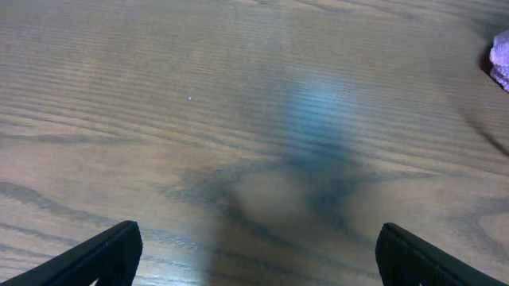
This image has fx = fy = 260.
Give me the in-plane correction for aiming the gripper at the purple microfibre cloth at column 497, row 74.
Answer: Roughly 9.2 in to the right and 0.9 in up.
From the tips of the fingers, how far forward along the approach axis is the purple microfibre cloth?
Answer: About 7.2 in along the axis.
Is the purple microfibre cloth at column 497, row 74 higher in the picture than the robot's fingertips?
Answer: Yes.
